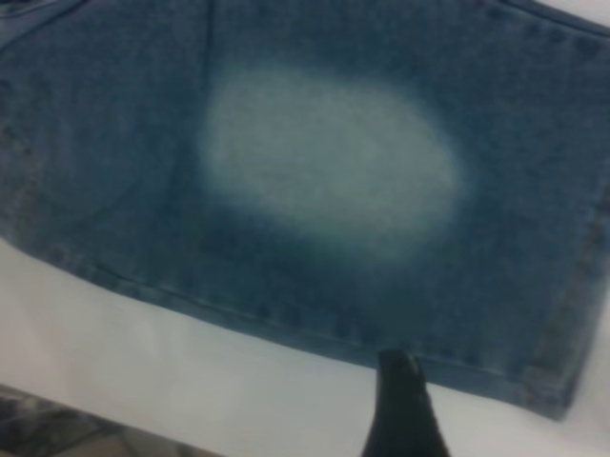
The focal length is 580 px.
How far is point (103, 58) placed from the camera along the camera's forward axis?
0.405 meters

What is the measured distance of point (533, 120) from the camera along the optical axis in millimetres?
295

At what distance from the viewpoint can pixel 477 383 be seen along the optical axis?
297mm

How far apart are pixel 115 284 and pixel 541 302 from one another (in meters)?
0.269

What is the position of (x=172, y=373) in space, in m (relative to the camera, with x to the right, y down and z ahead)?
(-0.083, 0.091, 0.380)

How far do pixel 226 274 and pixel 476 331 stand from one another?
15.1cm

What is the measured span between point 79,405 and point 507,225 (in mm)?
312

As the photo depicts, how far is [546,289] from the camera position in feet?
0.939

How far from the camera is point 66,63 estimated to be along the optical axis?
1.375ft

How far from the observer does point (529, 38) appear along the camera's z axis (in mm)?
297

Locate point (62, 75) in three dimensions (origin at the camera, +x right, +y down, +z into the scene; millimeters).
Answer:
(-171, -114, 421)

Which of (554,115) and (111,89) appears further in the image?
(111,89)

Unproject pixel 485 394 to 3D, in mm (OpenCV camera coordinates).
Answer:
(94, 82, 297)

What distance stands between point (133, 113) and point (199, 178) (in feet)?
0.233

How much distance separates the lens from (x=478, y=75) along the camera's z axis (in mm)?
305

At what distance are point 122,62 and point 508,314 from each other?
29.5cm

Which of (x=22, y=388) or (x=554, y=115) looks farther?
(x=22, y=388)

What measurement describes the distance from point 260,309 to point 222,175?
87 millimetres

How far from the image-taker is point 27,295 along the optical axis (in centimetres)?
43.6

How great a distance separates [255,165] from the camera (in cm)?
35.4
